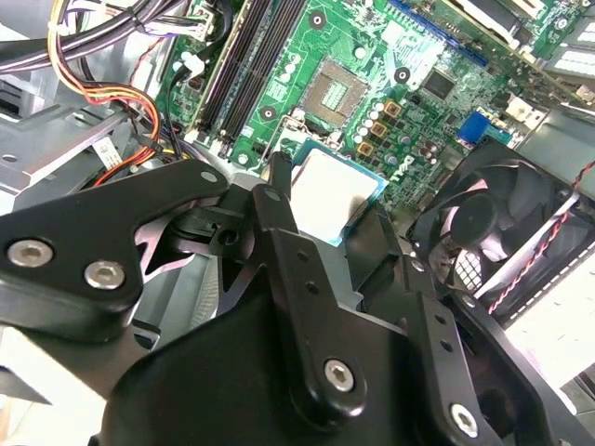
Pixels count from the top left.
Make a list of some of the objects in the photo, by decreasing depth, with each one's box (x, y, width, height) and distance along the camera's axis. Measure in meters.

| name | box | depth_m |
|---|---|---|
| green motherboard | [171, 0, 418, 222] | 0.280 |
| black RAM module | [197, 0, 75, 130] | 0.263 |
| blue connector | [389, 0, 99, 68] | 0.259 |
| black RAM module | [221, 0, 86, 142] | 0.252 |
| yellow and orange cable | [47, 0, 113, 185] | 0.229 |
| black cooling fan | [409, 138, 149, 152] | 0.220 |

